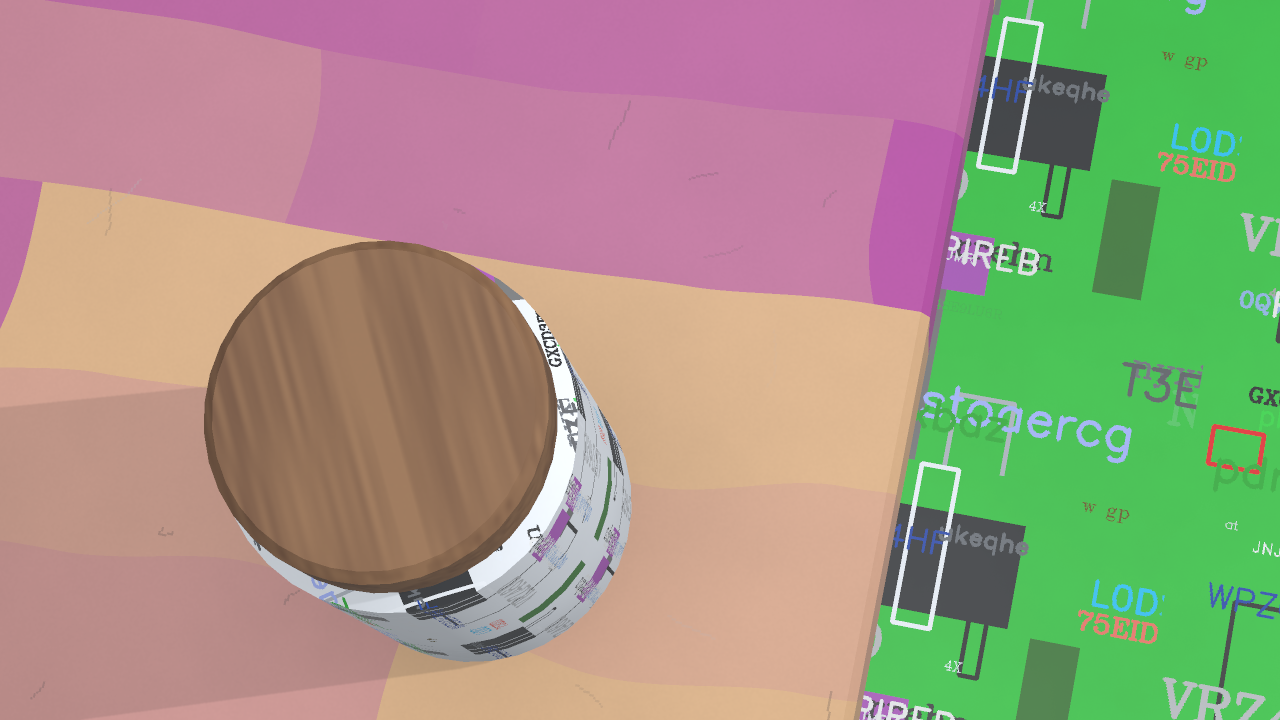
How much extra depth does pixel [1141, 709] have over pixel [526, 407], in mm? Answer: 1007
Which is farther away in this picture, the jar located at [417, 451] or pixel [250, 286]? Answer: pixel [250, 286]
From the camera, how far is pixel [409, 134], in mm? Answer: 574
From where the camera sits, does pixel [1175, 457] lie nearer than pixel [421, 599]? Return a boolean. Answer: false
